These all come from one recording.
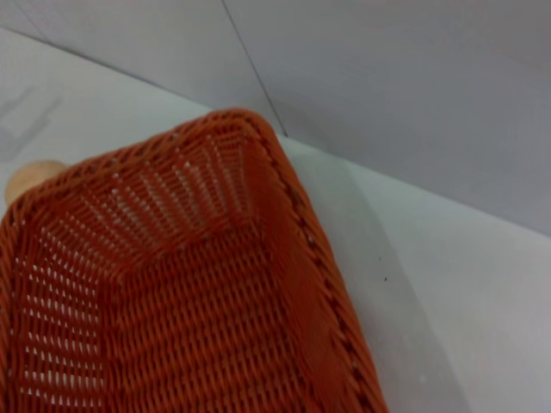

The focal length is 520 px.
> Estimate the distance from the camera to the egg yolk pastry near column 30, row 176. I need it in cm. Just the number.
47.5
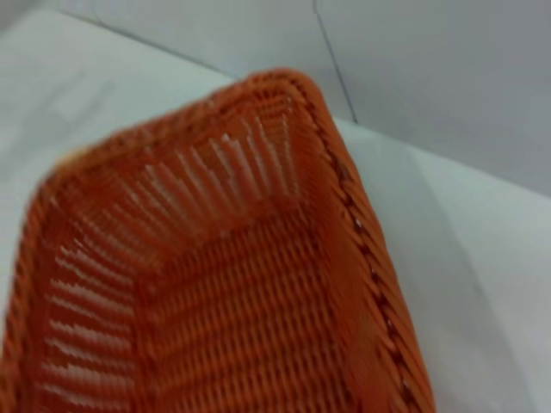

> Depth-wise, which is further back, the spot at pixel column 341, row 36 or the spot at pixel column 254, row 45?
spot at pixel column 254, row 45
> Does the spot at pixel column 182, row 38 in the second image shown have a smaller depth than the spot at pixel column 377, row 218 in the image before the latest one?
nope
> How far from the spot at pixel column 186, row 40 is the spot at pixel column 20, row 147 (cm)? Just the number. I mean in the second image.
22.8
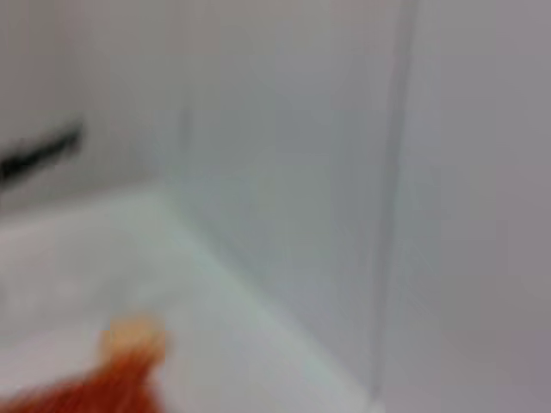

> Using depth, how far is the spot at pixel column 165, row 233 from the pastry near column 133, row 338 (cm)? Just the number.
22.4
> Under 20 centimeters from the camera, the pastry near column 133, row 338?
nope
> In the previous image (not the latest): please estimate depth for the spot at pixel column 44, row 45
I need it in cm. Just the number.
68.9
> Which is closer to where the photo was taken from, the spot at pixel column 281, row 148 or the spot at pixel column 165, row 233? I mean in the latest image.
spot at pixel column 281, row 148
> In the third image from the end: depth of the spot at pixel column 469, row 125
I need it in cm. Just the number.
31.6
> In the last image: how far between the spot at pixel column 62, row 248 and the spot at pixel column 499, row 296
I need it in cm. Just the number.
56.7
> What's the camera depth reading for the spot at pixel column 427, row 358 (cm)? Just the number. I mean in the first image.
34.5
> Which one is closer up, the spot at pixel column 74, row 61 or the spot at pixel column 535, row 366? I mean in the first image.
spot at pixel column 535, row 366
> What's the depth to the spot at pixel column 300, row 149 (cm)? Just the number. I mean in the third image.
46.9
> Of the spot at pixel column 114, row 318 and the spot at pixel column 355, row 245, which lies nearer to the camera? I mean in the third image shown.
spot at pixel column 355, row 245
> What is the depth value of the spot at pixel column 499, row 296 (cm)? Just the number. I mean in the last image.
32.9
